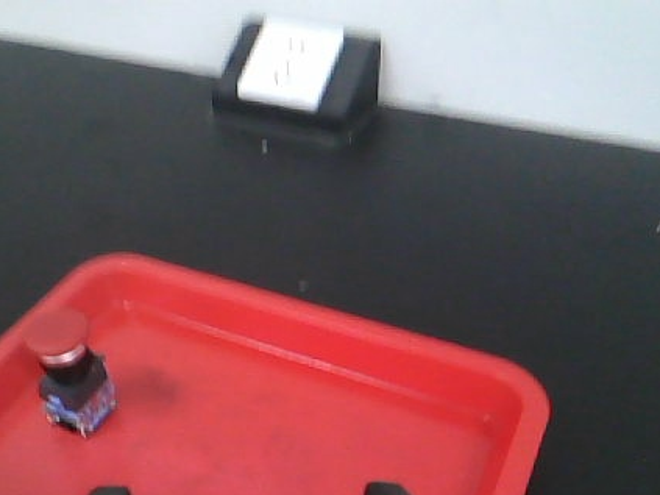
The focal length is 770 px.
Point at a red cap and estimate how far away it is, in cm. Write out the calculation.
Pixel: (56, 334)
Endpoints: (25, 337), (86, 337)
Apparent size = 86 − 25 = 61 px
Physical size ≈ 3.5 cm
Distance = focal length × physical size ÷ apparent size = 770 × 3.5 ÷ 61 = 44.2 cm
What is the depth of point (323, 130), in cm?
74.0
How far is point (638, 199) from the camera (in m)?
0.642
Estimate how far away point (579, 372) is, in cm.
50.0
